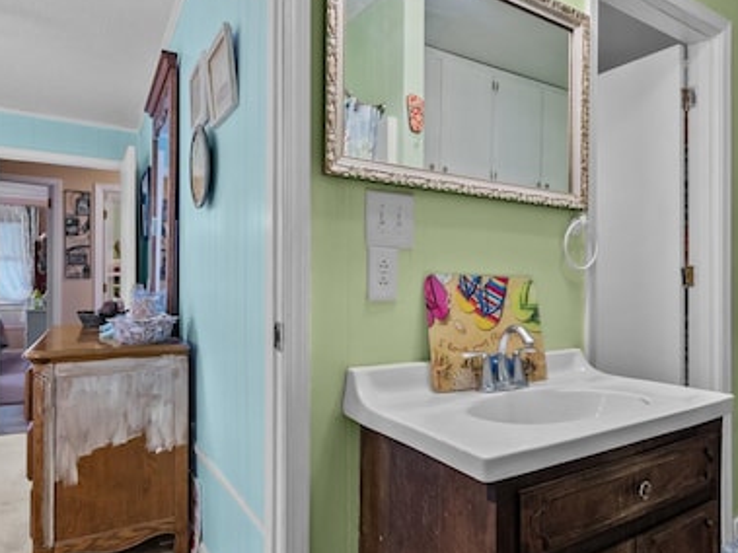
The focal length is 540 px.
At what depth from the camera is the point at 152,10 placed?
2865mm

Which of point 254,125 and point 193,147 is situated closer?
point 254,125

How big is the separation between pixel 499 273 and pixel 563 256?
0.27 meters

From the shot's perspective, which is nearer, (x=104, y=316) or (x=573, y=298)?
(x=573, y=298)

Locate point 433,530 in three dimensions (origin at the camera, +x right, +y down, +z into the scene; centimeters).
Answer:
(12, 48, 99)

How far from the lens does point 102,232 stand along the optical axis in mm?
6216

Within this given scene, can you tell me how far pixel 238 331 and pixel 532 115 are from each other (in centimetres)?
112

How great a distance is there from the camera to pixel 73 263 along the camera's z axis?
663cm

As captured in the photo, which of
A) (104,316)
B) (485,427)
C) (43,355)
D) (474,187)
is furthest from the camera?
(104,316)

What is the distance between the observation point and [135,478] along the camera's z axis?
2.26 m

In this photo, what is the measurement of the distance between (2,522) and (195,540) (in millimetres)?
1076

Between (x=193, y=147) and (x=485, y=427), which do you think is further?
(x=193, y=147)

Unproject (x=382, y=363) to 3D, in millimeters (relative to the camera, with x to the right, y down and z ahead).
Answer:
(39, 214, 1309)

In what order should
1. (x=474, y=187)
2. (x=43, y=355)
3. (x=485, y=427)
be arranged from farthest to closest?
1. (x=43, y=355)
2. (x=474, y=187)
3. (x=485, y=427)

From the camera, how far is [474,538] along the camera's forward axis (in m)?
0.88

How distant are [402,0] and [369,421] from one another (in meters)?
1.02

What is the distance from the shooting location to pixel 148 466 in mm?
2291

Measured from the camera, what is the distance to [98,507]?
221 cm

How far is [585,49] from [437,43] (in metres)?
0.54

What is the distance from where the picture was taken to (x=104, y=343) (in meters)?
2.42

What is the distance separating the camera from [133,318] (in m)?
2.49

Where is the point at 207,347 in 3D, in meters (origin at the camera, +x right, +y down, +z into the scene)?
(-0.63, 0.29, 2.20)

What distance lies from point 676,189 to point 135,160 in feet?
12.6
